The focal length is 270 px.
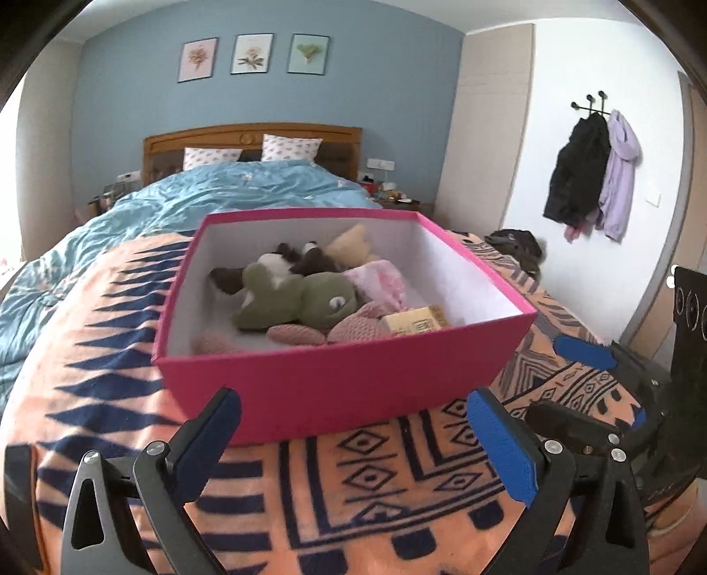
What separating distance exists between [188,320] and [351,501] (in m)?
0.185

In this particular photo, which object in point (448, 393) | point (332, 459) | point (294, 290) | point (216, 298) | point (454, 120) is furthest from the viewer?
point (454, 120)

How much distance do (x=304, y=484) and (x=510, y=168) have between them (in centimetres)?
204.1

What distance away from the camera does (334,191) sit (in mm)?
1443

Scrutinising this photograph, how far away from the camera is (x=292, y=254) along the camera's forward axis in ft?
0.995

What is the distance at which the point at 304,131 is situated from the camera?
168.9 cm

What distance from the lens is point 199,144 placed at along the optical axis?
1.490 m

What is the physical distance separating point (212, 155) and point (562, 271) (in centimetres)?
238.2

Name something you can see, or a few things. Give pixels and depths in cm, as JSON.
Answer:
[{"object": "yellow packet", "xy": [413, 321], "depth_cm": 27.6}]

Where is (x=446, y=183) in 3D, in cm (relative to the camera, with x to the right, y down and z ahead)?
(81.5, -114.1, 213.9)

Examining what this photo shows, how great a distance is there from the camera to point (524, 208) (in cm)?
145.3

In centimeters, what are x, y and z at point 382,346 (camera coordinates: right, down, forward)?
(1.5, 2.0, 15.2)

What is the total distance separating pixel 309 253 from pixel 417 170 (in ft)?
7.448

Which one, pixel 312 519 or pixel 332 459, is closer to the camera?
pixel 312 519

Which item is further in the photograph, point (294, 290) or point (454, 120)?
point (454, 120)

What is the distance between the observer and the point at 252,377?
0.136 meters

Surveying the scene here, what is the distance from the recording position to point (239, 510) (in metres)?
0.138

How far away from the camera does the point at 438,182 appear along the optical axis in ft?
7.321
